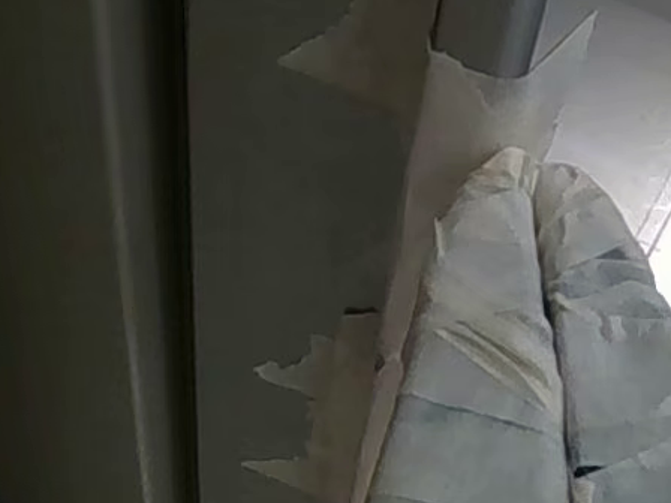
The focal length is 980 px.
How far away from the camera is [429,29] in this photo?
12.0 centimetres

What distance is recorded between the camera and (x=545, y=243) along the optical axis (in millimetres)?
102

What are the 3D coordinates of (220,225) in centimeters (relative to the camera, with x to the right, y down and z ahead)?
(-1.9, -0.5, 17.1)

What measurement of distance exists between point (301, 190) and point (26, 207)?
5.0 cm

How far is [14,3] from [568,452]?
0.341 feet

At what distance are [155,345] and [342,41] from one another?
0.278 feet

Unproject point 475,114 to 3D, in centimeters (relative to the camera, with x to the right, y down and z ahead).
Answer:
(1.7, -1.6, 11.4)

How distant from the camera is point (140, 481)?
0.718 ft

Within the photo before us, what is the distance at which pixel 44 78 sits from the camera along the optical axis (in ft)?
0.492

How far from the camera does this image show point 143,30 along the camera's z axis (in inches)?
5.71

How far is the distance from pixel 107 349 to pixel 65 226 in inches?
1.18

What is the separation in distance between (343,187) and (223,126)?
22 millimetres

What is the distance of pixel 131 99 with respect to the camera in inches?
5.95

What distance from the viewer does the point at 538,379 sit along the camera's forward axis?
0.084m

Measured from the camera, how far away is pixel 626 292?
0.306 feet

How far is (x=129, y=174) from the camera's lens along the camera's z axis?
0.161 metres

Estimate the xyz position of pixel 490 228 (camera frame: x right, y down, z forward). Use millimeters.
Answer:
(16, -2, 101)
